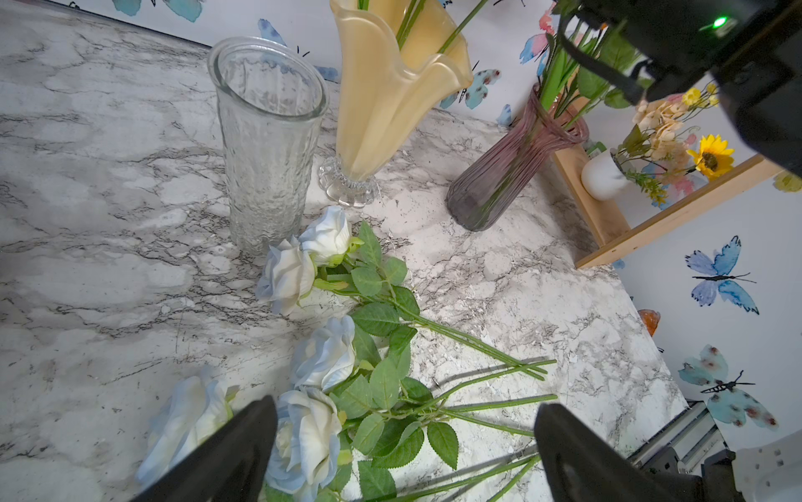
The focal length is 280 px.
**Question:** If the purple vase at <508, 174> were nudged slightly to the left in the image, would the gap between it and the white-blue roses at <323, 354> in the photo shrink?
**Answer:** yes

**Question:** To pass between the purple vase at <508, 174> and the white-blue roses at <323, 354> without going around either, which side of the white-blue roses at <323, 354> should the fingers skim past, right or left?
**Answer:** right

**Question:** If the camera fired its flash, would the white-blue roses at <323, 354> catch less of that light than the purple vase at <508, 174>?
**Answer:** no

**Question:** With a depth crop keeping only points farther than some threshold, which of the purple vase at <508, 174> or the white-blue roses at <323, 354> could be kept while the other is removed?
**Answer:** the purple vase

